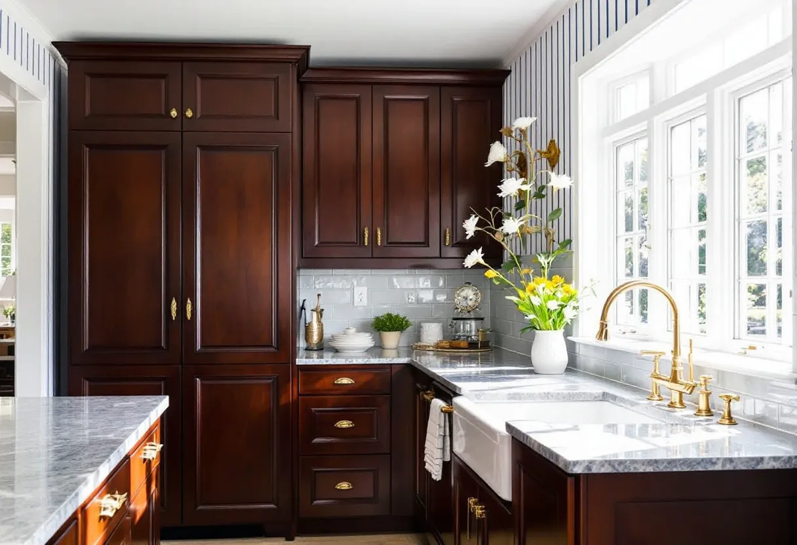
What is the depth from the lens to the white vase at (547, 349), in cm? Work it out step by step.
Opposite edges: (549, 330), (549, 374)
Actual size across the view ≈ 17.9 cm
Apparent size = 374 - 330 = 44 px
Focal length ≈ 750 px
Depth = focal length · actual size / apparent size = 750 · 17.9 / 44 = 305.1 cm
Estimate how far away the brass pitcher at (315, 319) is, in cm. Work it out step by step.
Opposite edges: (317, 293), (317, 350)
Actual size across the view ≈ 31.5 cm
Apparent size = 350 - 293 = 57 px
Depth = focal length · actual size / apparent size = 750 · 31.5 / 57 = 414.5 cm
